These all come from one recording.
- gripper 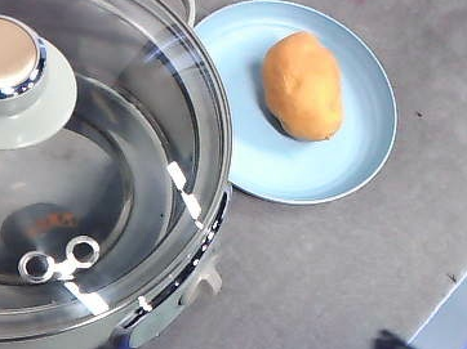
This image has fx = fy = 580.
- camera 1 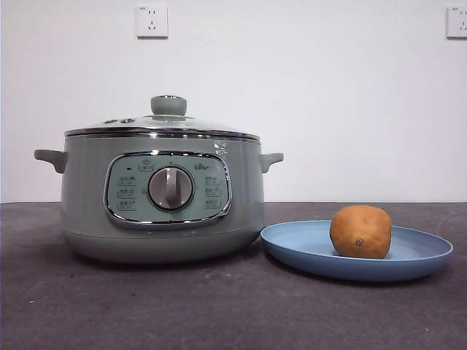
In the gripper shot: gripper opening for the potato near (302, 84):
6.4 centimetres
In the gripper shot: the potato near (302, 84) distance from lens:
47.1 centimetres
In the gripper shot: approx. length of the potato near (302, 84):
9.1 centimetres
